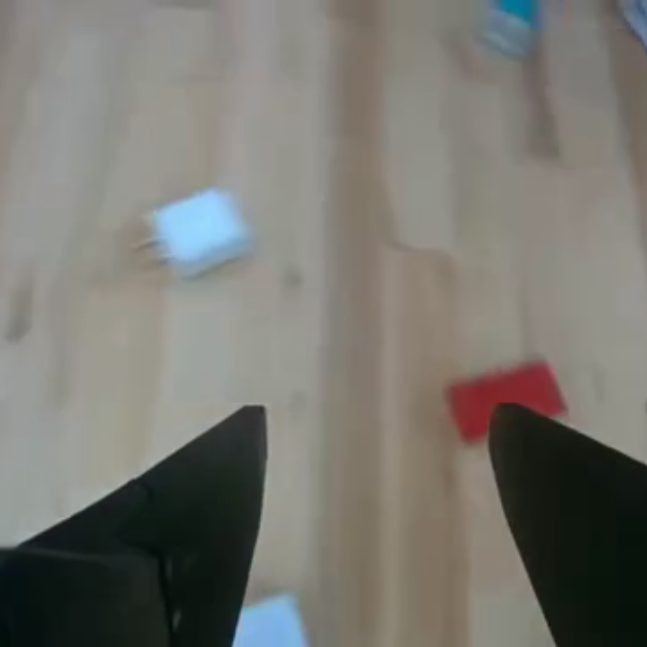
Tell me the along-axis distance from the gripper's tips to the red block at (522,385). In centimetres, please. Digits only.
20.7
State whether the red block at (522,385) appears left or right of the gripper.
right
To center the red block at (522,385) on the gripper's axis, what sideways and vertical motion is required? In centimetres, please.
9.8 right and 8.9 down
